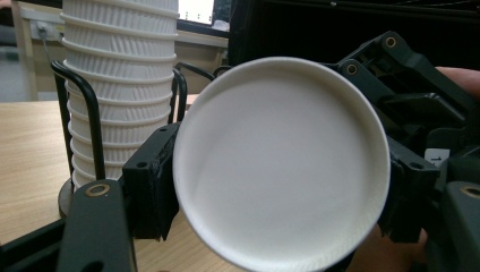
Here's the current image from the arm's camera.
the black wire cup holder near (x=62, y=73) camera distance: 158mm
